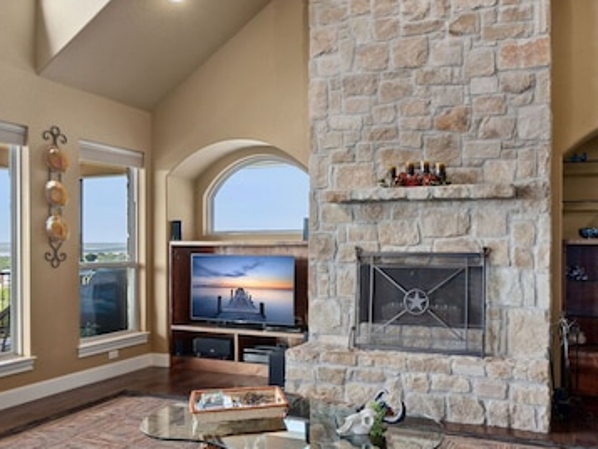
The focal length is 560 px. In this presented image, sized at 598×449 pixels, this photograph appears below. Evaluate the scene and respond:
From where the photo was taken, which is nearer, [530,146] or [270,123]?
[530,146]

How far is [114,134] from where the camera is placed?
17.8 feet

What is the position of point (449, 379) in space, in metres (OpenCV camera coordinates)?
(1.10, 1.13, 4.00)

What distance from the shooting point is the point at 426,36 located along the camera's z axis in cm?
445

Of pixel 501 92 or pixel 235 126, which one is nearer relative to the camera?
pixel 501 92

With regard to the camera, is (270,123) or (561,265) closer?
(561,265)

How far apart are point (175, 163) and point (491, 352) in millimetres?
3543

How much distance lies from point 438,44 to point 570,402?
2893mm

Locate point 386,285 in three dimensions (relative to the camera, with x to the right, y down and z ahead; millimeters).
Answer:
(705, 495, 4454)

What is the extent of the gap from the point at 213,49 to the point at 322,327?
2906 mm

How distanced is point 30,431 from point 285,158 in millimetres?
3382

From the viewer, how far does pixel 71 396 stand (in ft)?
15.2

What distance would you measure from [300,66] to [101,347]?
3.17m

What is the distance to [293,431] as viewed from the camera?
2.61 metres

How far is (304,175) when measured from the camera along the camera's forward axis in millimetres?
5804

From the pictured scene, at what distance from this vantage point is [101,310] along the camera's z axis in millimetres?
5414

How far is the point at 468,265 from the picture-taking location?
4202 mm

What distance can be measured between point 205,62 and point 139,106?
780 millimetres

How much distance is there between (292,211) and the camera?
5.82 metres

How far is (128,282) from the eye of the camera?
5771 mm

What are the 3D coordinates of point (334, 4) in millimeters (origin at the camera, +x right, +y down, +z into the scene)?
(303, -1824, 4768)
